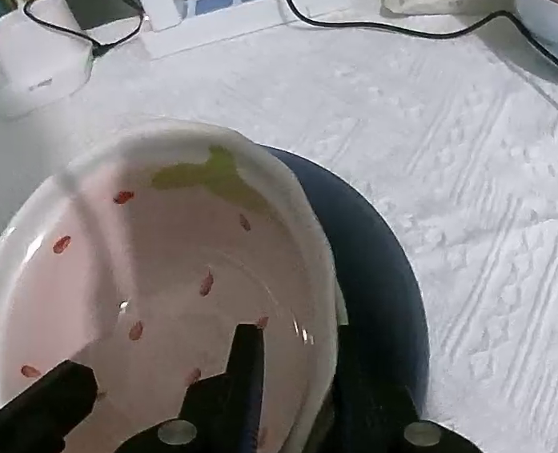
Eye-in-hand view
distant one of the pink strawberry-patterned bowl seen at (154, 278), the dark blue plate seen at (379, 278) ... The pink strawberry-patterned bowl.
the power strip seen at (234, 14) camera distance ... 38.4 centimetres.
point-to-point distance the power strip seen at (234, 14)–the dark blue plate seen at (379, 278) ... 32.2 centimetres.
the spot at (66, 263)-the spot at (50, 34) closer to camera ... The spot at (66, 263).
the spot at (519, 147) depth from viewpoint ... 25.0 centimetres.
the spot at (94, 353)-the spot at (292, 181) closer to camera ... The spot at (292, 181).
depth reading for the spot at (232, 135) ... 13.4 centimetres.
